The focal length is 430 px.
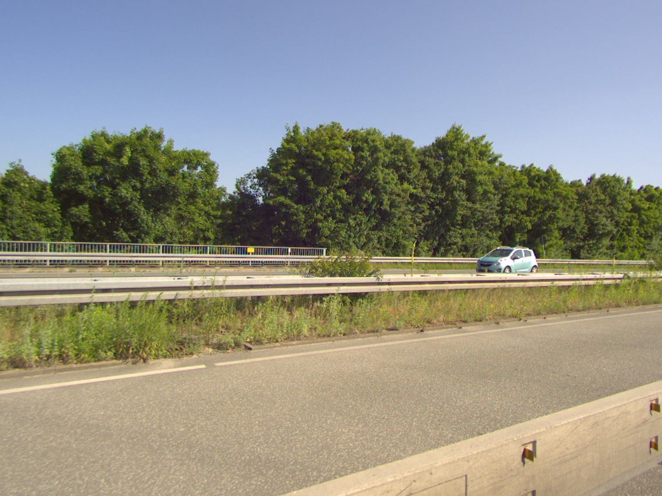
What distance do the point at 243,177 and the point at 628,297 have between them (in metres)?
25.9

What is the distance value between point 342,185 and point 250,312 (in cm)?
2873

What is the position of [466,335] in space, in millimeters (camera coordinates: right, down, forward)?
(2439, 1524, 8052)

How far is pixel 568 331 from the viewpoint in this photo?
867cm

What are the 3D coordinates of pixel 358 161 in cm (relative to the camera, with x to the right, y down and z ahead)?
(187, -582, 3036)

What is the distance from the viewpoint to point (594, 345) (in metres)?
7.67

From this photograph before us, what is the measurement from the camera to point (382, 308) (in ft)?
28.8

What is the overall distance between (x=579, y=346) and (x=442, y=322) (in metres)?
2.32

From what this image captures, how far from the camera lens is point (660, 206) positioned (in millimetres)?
57404

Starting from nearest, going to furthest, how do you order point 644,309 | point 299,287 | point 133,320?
point 133,320, point 299,287, point 644,309

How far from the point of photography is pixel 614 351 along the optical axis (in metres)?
7.21

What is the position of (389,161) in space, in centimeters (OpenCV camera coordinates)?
(420, -602, 3163)

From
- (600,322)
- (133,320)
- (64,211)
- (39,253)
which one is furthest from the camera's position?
(64,211)

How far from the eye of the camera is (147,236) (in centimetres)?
2189

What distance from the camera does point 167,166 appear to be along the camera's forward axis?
2289cm

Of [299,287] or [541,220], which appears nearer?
[299,287]

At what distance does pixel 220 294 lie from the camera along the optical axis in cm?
676

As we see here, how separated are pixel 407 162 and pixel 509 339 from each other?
26139mm

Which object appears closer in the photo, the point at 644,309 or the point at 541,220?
the point at 644,309

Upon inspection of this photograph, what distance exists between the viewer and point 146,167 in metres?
21.6

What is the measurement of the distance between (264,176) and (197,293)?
21.6 metres

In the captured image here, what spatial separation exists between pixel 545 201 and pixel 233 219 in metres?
29.8

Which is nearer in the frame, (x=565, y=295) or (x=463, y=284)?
(x=463, y=284)
